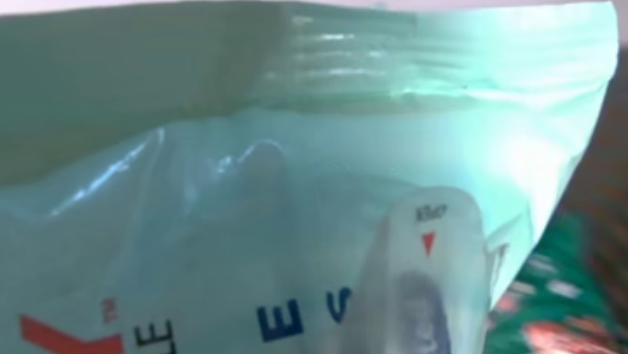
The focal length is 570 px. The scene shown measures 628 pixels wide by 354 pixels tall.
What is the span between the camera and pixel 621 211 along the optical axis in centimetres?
43.0

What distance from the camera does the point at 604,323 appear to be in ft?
1.414

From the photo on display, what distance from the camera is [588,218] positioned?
45.6 centimetres

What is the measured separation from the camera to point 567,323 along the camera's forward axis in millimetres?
414

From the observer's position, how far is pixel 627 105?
40.4 cm
